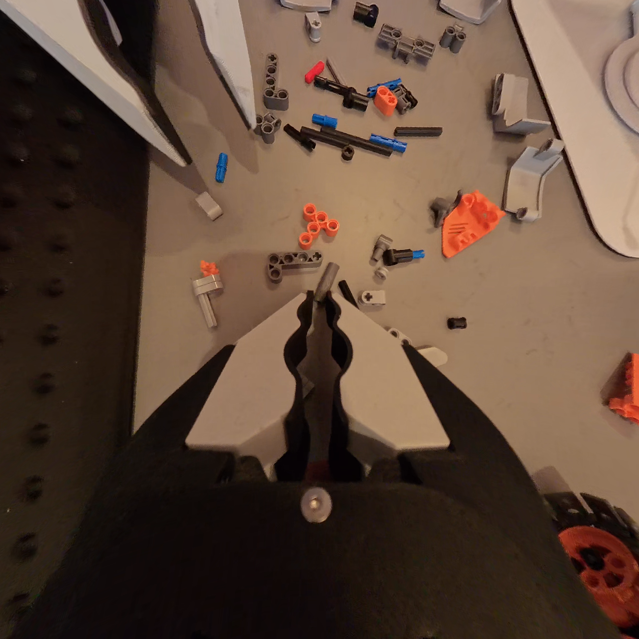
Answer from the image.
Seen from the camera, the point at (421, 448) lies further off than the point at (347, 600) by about 24 millimetres.
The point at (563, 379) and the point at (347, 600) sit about 189 millimetres from each other.
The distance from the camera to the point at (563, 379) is 162 millimetres.
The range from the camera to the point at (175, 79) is 167 millimetres.
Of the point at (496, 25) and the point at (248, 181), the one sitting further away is the point at (496, 25).
